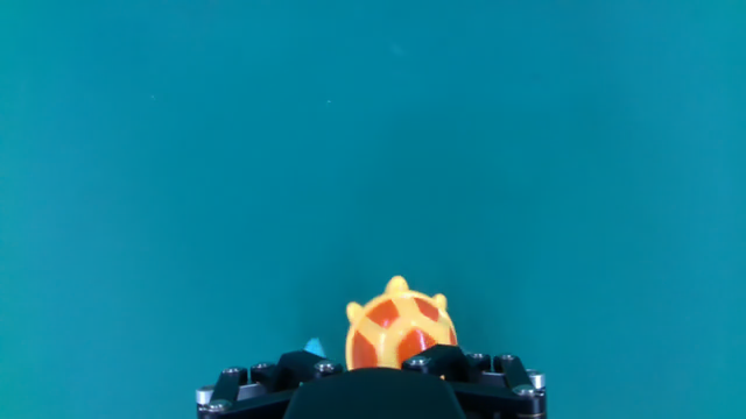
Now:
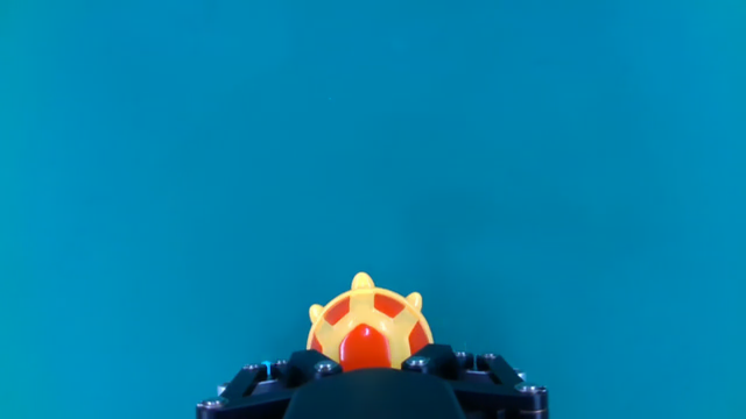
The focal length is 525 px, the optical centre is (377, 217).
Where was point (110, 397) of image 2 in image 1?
[111, 392]
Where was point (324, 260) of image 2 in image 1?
[316, 274]
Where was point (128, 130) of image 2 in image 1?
[125, 128]
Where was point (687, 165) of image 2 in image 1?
[668, 205]
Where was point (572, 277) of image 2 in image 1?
[548, 307]
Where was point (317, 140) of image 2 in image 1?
[314, 152]
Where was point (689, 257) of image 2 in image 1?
[658, 295]
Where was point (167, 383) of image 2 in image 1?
[165, 382]
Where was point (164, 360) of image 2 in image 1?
[162, 360]
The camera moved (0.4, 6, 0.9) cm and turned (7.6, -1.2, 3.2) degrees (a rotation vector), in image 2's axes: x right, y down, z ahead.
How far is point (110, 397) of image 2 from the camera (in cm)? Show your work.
Same point in image 1: (111, 392)
Lens distortion: small
Without the rotation = (111, 392) rotated by (-7.6, 1.2, -3.2) degrees = (123, 486)
Parallax in y = 486 - 397 = 89 px
Pixels from centre = 486 - 217 = 269 px
Depth = (focal length * move down - pixels from centre * move ahead) / parallax = (525 * 6 - 269 * 0.9) / 89 = (3150 - 242.1) / 89 = 2907.9 / 89 = 32.7 cm
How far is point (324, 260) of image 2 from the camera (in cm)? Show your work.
Same point in image 1: (316, 274)
Lens distortion: small
Without the rotation = (316, 274) rotated by (-7.6, 1.2, -3.2) degrees = (331, 349)
Parallax in y = 349 - 260 = 89 px
Pixels from centre = 349 - 217 = 132 px
Depth = (focal length * move down - pixels from centre * move ahead) / parallax = (525 * 6 - 132 * 0.9) / 89 = (3150 - 118.8) / 89 = 3031.2 / 89 = 34.1 cm
